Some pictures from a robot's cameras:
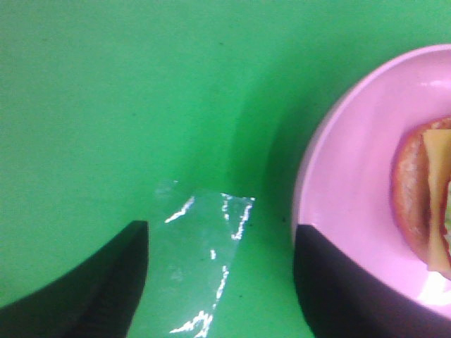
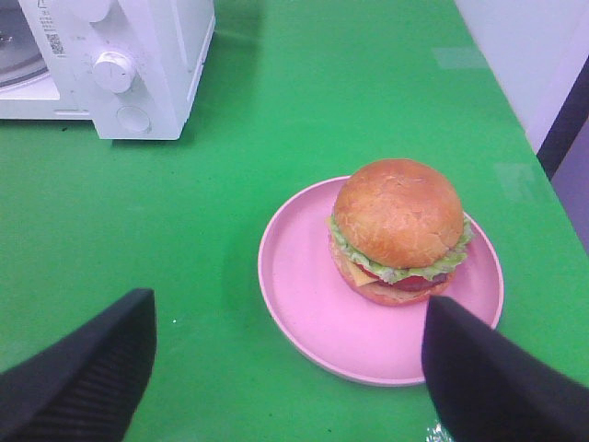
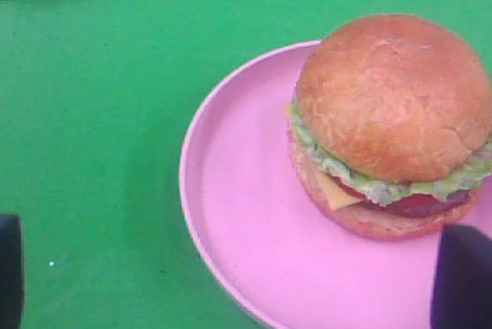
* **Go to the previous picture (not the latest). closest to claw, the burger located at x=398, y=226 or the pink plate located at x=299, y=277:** burger
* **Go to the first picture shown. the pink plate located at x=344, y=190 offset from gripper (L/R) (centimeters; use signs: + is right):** 7.4
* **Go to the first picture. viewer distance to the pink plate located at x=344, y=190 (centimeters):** 21.4
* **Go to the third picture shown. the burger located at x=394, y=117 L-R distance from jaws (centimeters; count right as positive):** 7.6
